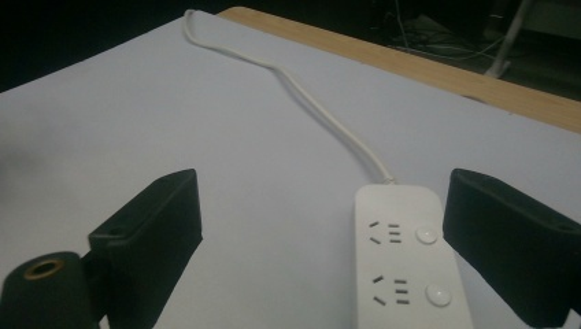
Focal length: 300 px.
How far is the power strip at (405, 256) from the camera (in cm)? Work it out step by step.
Actual size ≈ 6.6 cm
Edge pixels: (357, 257), (454, 256)
Apparent size = √((454 − 357)² + (257 − 256)²) = 97 px
Depth = focal length × actual size ÷ apparent size = 300 × 6.6 ÷ 97 = 20.4 cm
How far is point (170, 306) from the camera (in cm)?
22.2
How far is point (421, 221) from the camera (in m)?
0.221
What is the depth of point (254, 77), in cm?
43.1
